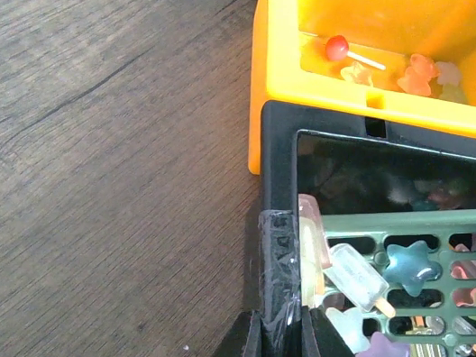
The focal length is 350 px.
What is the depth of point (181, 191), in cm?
16.6
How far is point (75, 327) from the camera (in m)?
0.14
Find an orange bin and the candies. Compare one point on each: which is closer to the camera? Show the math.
Orange bin: at (276, 73), depth ≈ 10.4 cm
Candies: at (411, 264), depth ≈ 14.7 cm
Depths: 10.4 < 14.7
Answer: orange bin
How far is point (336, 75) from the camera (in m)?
0.21
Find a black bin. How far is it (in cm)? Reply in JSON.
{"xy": [278, 163], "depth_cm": 9.5}
